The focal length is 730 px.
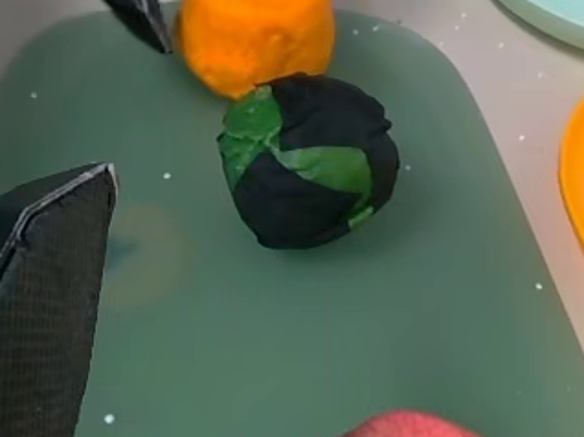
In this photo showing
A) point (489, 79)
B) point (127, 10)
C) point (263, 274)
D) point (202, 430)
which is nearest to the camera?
point (202, 430)

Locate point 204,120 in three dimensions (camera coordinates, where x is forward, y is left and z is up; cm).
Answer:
(30.2, 3.6, 4.1)

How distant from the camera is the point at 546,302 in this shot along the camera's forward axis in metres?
0.260

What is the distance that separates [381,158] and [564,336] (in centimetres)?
8.8

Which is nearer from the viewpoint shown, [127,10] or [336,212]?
[336,212]

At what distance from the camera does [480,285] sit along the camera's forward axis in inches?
10.29

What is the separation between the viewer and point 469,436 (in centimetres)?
15.5

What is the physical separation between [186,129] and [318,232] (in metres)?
0.086

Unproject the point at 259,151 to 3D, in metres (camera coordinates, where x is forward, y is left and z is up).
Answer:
(0.227, 0.010, 0.021)

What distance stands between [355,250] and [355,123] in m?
0.054

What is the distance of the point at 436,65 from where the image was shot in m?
0.345

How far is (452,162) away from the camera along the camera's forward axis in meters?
0.301

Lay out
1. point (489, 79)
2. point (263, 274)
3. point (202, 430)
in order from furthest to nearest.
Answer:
point (489, 79)
point (263, 274)
point (202, 430)

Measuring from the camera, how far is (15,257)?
0.070 metres

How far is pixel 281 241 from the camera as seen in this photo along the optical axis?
244 mm

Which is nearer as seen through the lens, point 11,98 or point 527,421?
point 527,421

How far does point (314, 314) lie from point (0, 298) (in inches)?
7.32

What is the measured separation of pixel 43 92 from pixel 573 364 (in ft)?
0.756

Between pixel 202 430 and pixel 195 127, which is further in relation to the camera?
pixel 195 127

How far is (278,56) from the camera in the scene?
28.4 cm

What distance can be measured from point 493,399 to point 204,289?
99 mm

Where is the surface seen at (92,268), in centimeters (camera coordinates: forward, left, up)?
(9.2, 2.5, -0.6)

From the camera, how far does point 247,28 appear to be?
27.4 centimetres
